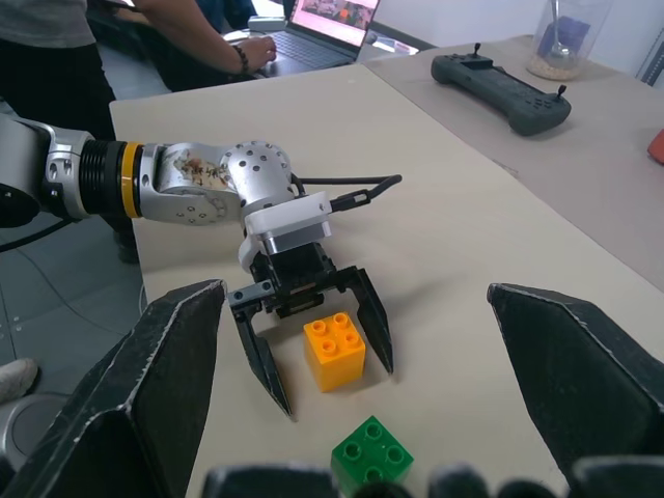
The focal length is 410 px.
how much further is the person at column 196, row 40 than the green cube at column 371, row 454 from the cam 0.645 m.
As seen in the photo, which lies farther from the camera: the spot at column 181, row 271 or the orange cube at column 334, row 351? The spot at column 181, row 271.
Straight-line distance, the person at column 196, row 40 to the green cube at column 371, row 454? 0.896 m.
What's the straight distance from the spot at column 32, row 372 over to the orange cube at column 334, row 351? 1.096 m.
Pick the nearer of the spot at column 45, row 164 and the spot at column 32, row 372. The spot at column 45, row 164.
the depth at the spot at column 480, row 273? 0.345 m.
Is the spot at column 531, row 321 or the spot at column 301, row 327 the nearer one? The spot at column 531, row 321.
